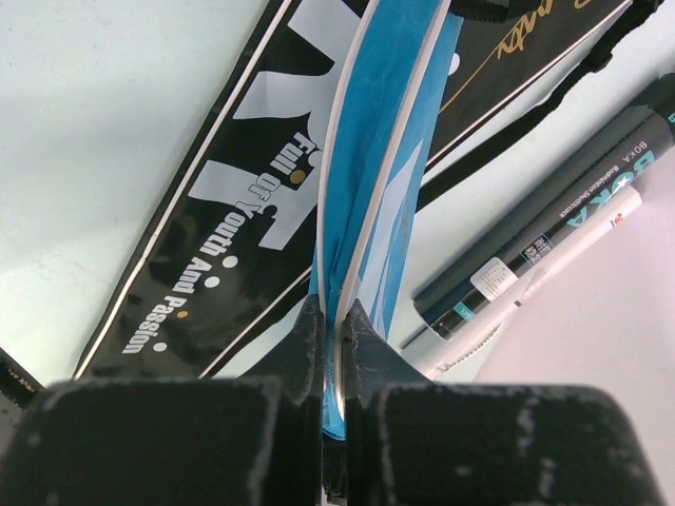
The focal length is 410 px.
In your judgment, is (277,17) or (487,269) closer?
(277,17)

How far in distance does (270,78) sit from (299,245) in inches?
5.86

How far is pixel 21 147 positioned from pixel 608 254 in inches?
27.73

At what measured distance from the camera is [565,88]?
1.235 feet

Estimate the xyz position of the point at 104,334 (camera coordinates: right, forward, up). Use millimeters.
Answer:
(-178, 308, -59)

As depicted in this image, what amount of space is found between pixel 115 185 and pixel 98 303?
104 mm

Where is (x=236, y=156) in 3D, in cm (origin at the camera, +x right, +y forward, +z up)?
(-6.6, 26.1, 6.3)

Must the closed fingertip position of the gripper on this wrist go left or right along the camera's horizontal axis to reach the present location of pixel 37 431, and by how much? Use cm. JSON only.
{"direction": "left", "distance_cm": 2.2}

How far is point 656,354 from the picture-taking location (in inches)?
23.60

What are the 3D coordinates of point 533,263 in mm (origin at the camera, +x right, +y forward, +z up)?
(232, 497, -8)

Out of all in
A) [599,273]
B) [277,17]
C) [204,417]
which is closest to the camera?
[204,417]

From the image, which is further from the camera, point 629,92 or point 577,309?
point 577,309

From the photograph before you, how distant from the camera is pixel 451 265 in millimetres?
532

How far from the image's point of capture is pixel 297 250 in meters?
0.36

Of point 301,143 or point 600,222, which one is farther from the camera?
point 600,222

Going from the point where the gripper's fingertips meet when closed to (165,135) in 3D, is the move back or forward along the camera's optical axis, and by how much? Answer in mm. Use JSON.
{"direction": "forward", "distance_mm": 90}

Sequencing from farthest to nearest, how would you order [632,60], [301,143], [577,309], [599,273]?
[577,309]
[599,273]
[632,60]
[301,143]

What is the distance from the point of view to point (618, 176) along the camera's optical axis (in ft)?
1.49

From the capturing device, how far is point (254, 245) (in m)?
0.33

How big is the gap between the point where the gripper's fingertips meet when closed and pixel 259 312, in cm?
24.9

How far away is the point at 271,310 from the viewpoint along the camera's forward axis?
0.39m

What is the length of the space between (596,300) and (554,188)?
0.935 ft

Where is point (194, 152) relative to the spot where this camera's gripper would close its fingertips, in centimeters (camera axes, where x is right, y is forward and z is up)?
(-8.7, 10.0, 8.1)

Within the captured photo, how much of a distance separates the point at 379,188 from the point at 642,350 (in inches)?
27.08

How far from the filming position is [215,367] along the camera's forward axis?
40.9 cm

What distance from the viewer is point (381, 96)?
121 millimetres

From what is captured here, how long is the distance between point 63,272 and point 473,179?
369 millimetres
